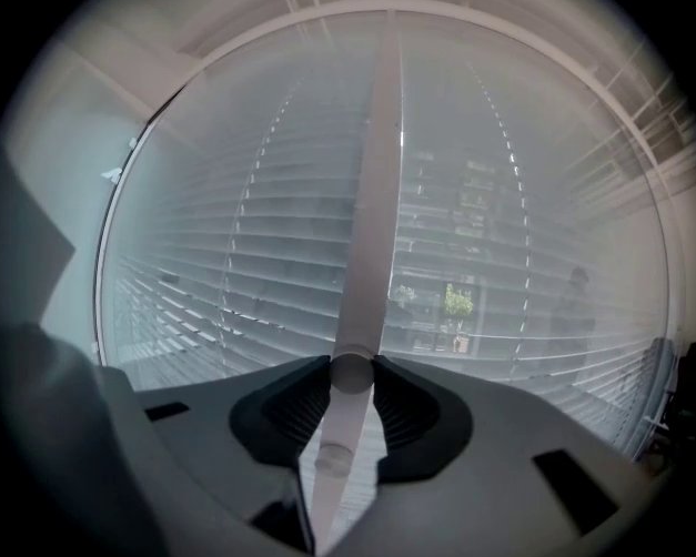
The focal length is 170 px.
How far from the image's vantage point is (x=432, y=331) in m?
0.14

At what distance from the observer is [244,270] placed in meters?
0.17

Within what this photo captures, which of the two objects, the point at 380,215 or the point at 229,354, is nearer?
the point at 380,215

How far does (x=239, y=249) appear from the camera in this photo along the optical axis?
17.7 cm

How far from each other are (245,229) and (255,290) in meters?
0.07

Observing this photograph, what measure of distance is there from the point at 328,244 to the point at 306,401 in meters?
0.13

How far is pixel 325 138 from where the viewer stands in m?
0.17

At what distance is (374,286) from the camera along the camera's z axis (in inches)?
4.34

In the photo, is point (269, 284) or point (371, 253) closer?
point (371, 253)

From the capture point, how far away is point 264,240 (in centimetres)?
17.1

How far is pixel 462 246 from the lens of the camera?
13.7 centimetres

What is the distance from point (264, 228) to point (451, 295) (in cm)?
20.3

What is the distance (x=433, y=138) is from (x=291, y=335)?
0.27m

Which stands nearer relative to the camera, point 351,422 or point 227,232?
point 351,422

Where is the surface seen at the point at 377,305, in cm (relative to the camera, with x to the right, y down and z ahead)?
(2.0, 1.8, 10.9)

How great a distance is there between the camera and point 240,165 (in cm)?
19.1

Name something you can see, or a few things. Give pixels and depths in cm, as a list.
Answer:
- small round knob (352,371): 10.0 cm
- bar (371,195): 11.3 cm

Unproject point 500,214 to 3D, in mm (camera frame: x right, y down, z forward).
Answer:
(157, -66, 131)
